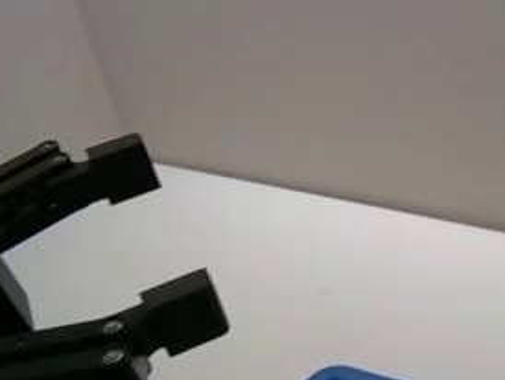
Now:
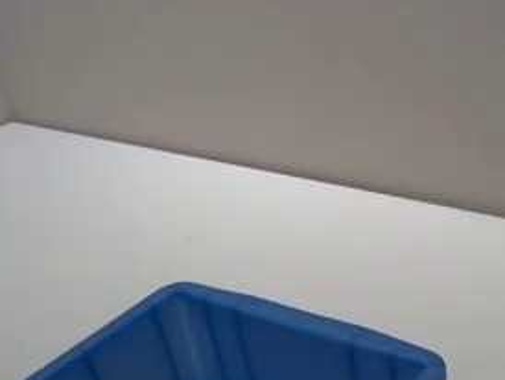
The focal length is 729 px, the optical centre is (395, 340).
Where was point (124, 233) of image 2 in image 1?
[254, 285]
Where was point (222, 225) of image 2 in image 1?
[357, 276]
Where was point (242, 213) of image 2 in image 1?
[377, 261]
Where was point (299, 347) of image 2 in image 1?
out of view
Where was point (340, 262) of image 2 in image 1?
[491, 321]
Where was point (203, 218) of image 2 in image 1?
[336, 268]
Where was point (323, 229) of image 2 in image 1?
[468, 281]
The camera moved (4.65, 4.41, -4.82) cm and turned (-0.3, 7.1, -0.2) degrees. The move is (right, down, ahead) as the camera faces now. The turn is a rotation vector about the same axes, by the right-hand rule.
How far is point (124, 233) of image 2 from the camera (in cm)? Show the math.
In image 1: (254, 285)
Lens distortion: small
With the camera's turn undone = (254, 285) rotated by (0.3, -7.1, 0.2) degrees = (158, 279)
Shift in y = 279 - 233 = 46 px
Pixels from centre = 279 - 340 = -61 px
Depth = (focal length * move down - pixels from centre * move ahead) / shift = (729 * 4.41 - (-61) * (-4.82)) / 46 = (3214.89 - 294.02) / 46 = 2920.87 / 46 = 63.5 cm
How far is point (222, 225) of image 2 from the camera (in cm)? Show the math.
In image 1: (357, 276)
Lens distortion: small
With the camera's turn undone = (357, 276) rotated by (0.3, -7.1, 0.2) degrees = (266, 271)
Shift in y = 271 - 225 = 46 px
Pixels from centre = 271 - 340 = -69 px
Depth = (focal length * move down - pixels from centre * move ahead) / shift = (729 * 4.41 - (-69) * (-4.82)) / 46 = (3214.89 - 332.58) / 46 = 2882.31 / 46 = 62.7 cm
